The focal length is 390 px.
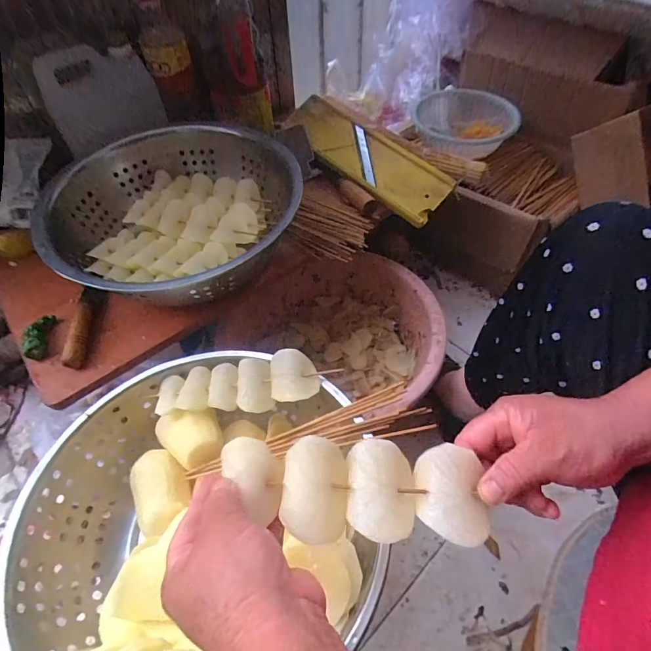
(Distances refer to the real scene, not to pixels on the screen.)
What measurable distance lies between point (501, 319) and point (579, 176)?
542 millimetres

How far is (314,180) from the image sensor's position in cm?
73.9

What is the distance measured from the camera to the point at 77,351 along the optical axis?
0.52m

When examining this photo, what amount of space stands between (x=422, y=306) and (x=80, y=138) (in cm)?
66.5

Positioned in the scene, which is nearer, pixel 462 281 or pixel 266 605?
pixel 266 605

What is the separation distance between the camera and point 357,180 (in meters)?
0.71

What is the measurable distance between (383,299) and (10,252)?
0.65 m

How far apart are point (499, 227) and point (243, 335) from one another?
0.58 metres

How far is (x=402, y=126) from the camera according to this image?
101.3 cm

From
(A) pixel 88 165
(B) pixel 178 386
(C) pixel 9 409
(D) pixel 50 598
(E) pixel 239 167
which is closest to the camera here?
(D) pixel 50 598

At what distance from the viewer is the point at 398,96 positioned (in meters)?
1.07

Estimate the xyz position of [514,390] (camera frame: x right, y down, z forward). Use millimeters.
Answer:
(242, 83, 501)

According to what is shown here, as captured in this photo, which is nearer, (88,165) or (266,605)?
(266,605)

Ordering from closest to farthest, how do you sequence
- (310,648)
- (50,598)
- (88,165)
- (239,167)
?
(310,648) → (50,598) → (88,165) → (239,167)

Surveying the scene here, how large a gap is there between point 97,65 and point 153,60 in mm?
83

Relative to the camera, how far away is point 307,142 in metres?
0.74

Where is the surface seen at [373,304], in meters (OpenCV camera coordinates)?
(0.103, -0.045, 0.836)

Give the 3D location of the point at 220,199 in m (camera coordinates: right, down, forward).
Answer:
(-0.171, -0.206, 0.638)

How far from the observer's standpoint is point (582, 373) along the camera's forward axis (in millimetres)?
374

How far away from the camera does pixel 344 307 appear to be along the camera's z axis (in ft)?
2.81

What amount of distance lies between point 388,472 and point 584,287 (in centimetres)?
24.2

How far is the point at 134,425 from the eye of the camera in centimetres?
46.9

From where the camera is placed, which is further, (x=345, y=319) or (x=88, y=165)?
(x=345, y=319)
